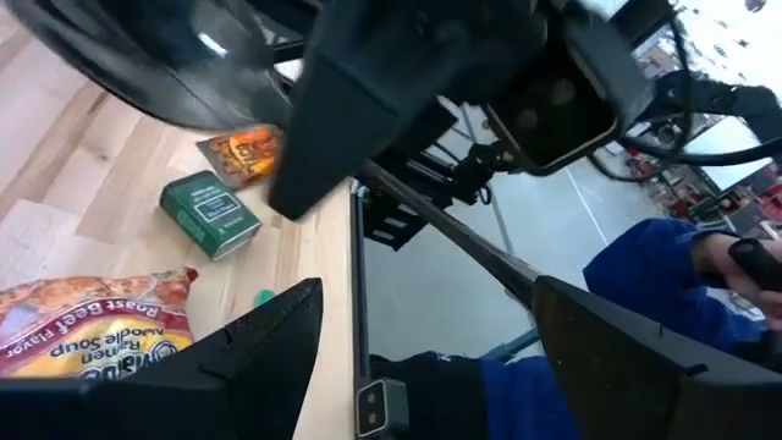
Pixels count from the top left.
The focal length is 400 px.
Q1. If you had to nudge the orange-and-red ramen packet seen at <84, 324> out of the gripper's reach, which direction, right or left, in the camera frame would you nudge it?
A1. left

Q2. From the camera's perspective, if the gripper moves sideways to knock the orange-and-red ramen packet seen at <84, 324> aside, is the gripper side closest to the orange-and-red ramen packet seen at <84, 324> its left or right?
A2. left

